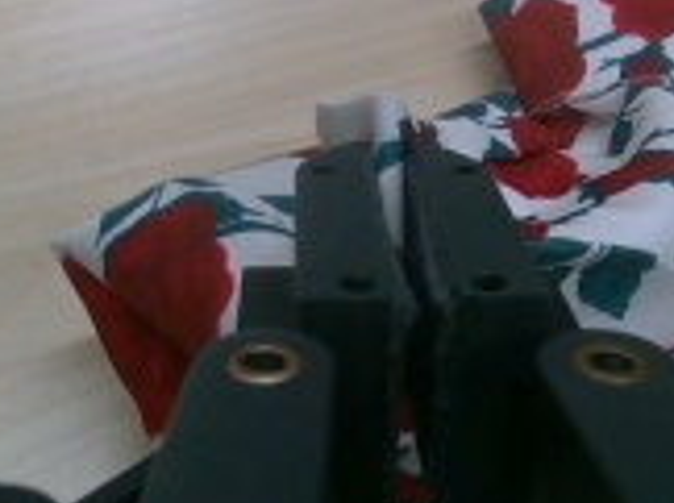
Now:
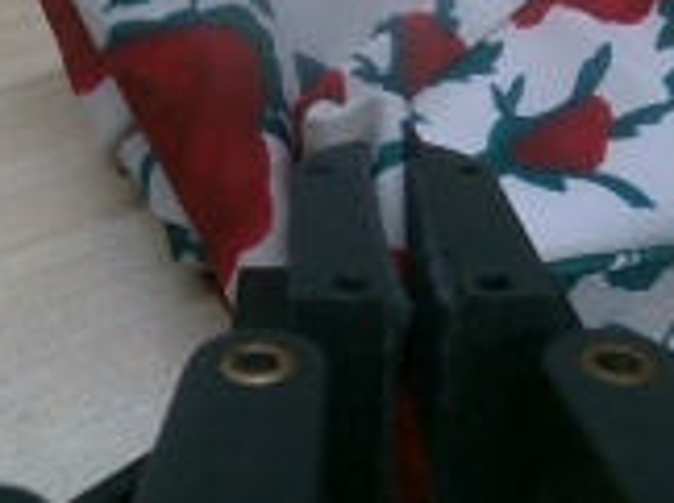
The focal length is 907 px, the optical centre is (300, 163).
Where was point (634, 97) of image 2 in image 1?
hidden
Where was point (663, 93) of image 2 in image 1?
hidden
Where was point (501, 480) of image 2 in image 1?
on the gripper
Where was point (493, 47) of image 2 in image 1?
hidden
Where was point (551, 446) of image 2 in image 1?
on the gripper
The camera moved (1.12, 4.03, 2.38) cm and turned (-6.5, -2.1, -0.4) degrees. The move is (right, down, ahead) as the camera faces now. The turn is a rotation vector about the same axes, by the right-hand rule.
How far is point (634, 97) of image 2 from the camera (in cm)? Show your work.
Same point in image 1: hidden, so can't triangulate
Depth by eye ≈ 12.4 cm
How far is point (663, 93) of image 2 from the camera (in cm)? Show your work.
Same point in image 1: hidden, so can't triangulate
Depth by eye ≈ 12.5 cm
